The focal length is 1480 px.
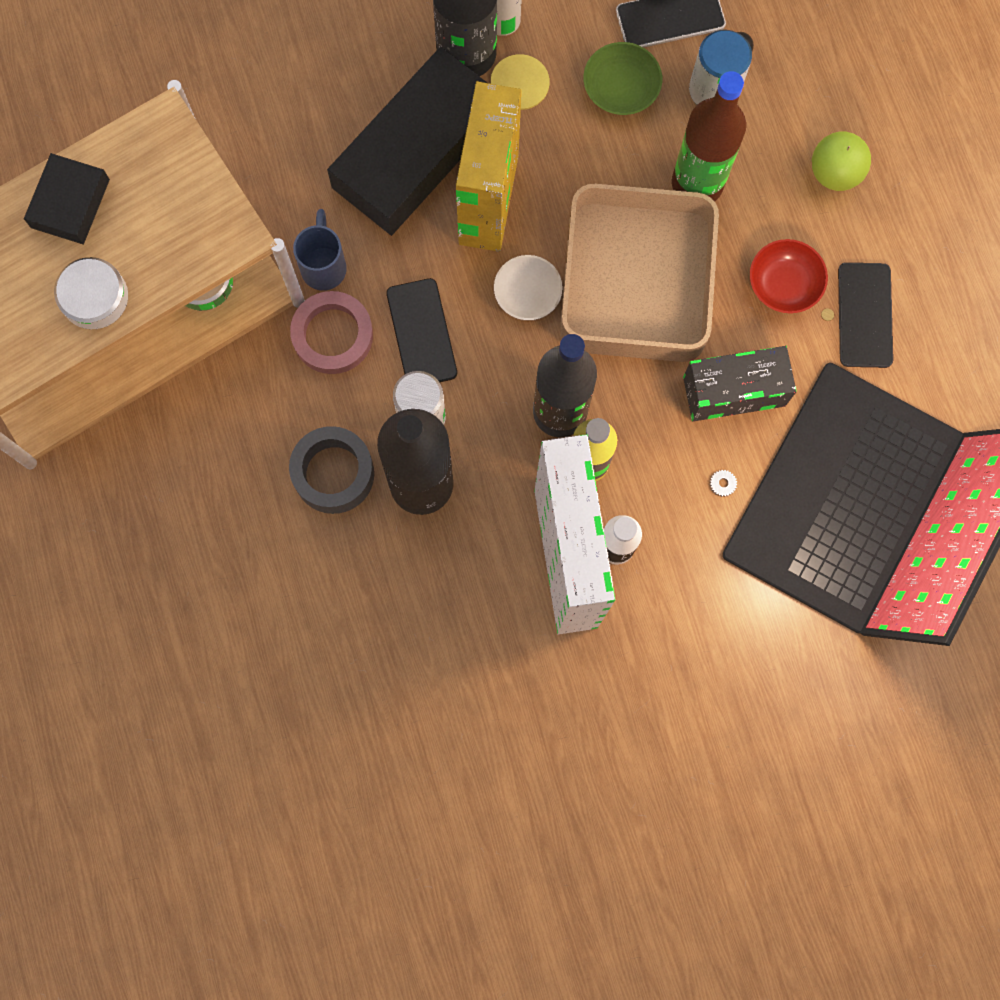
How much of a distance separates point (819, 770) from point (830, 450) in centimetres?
43.5

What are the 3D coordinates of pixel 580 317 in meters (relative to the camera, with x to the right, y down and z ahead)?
(0.113, -0.257, 2.087)

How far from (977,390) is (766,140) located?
1.537 feet

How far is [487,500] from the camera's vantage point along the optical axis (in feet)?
6.68

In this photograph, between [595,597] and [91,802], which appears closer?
[595,597]

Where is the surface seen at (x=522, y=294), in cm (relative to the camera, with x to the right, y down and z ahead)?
(3.2, -29.0, 209.2)

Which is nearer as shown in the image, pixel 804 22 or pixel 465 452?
pixel 465 452

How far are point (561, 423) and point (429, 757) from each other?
1.566 feet

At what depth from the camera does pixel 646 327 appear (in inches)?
82.07

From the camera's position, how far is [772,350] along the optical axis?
200.1cm

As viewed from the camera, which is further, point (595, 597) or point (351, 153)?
point (351, 153)

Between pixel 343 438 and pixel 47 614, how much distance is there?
464mm

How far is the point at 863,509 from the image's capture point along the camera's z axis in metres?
2.02

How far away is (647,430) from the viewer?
2.06m

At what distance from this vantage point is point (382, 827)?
1948 millimetres

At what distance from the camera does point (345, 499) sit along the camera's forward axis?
1986 millimetres

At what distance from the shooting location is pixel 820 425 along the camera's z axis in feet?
6.72
